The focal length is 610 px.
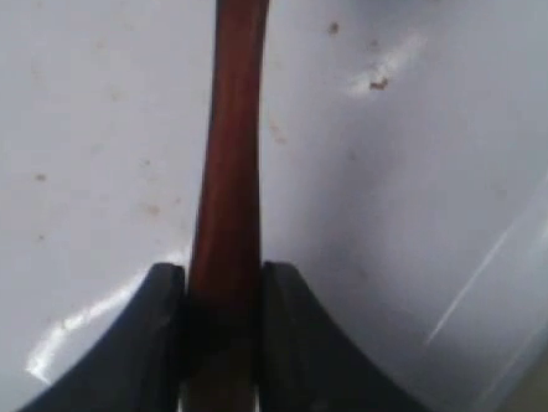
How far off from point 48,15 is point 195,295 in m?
0.078

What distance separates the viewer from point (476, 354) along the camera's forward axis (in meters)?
0.163

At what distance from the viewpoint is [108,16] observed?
137mm

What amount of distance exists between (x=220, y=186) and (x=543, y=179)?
85 mm

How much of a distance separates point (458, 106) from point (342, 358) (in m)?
0.078

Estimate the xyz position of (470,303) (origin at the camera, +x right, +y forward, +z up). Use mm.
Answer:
(48, 158, -23)

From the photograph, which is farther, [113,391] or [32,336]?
[32,336]

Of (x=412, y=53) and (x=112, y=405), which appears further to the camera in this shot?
(x=412, y=53)

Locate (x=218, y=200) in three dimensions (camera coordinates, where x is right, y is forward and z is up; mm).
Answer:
(-9, 102, 1)

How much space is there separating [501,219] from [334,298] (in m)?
0.045

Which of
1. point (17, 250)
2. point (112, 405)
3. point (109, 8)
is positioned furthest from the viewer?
point (17, 250)

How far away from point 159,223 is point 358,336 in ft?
0.193

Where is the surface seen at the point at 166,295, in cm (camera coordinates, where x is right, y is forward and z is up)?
(-1.8, 10.1, -1.5)

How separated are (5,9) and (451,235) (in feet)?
0.391

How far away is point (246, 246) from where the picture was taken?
0.341 ft

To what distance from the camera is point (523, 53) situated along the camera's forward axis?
0.455 ft

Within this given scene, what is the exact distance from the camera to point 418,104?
14.3 centimetres

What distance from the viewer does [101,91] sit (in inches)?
5.62

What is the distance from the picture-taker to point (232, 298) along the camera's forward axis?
105mm

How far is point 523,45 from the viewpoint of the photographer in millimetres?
138

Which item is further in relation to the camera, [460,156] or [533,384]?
[533,384]

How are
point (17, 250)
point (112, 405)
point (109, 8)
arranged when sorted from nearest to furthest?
1. point (112, 405)
2. point (109, 8)
3. point (17, 250)

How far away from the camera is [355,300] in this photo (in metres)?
0.160
